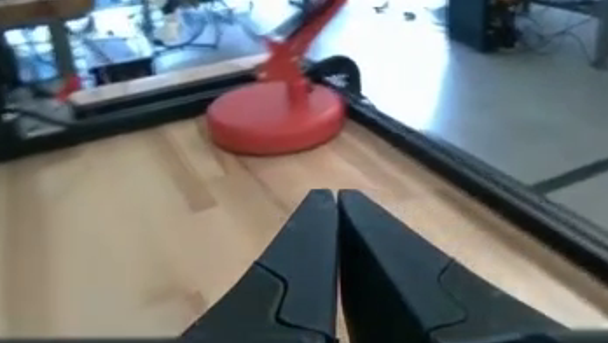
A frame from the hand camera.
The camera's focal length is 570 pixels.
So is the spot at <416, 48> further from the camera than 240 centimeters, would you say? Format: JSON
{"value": true}
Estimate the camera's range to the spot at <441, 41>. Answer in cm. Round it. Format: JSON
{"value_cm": 369}
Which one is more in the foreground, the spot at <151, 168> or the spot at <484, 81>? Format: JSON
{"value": "spot at <151, 168>"}
